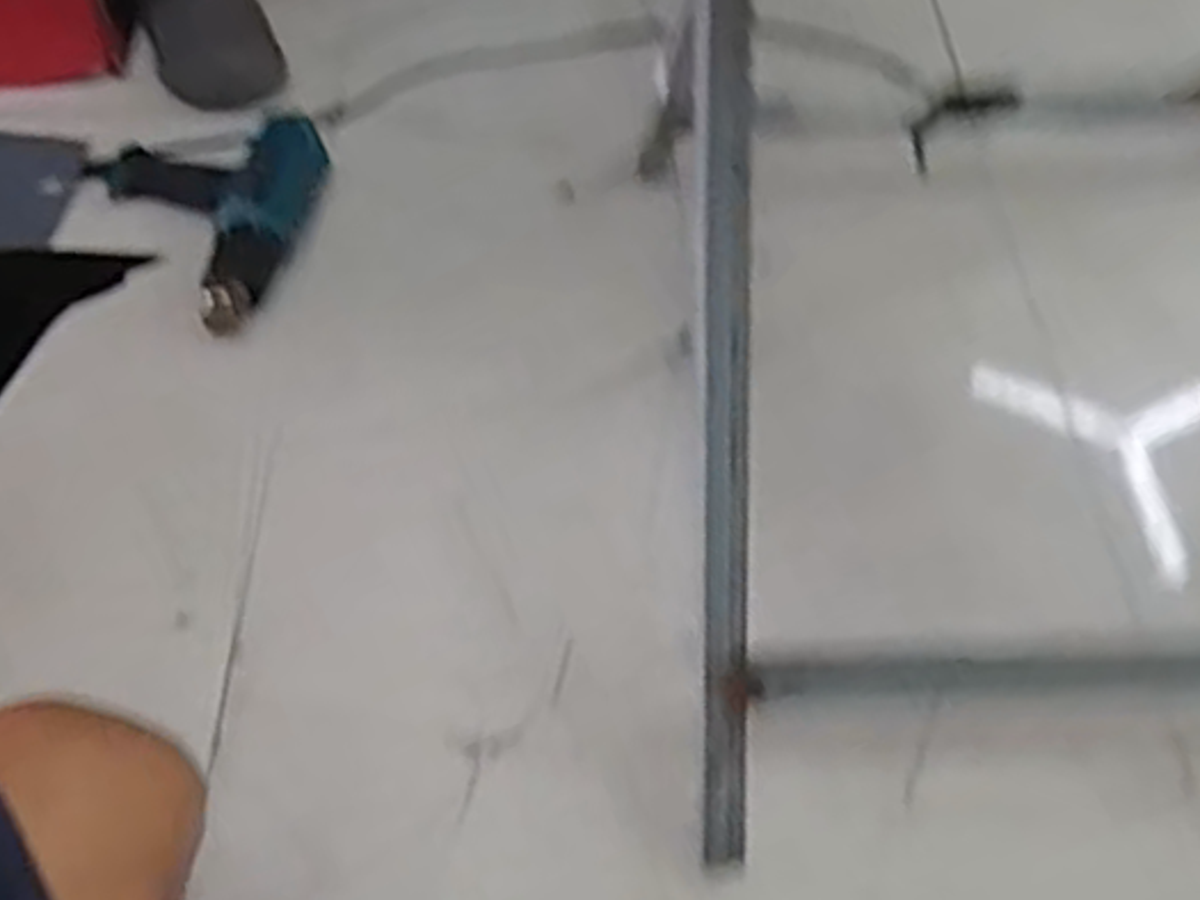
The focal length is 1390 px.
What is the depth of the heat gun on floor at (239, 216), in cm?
124.2
